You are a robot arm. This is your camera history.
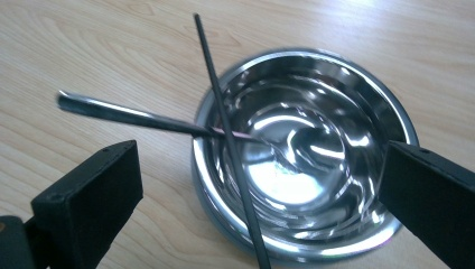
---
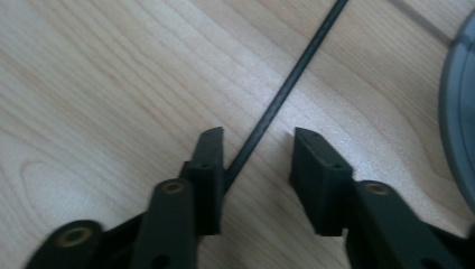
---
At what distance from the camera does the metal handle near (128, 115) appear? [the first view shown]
121 mm
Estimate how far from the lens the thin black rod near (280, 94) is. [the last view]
113 mm
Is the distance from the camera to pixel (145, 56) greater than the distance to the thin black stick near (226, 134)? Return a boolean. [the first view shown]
true
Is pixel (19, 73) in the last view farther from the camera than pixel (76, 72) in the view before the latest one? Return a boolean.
false
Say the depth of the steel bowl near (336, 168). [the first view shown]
178 mm
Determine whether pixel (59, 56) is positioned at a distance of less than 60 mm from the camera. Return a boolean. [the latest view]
false
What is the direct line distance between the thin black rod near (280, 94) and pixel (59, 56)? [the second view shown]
108 mm
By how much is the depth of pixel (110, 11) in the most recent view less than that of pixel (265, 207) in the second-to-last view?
51 mm
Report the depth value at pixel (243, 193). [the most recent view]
110 mm
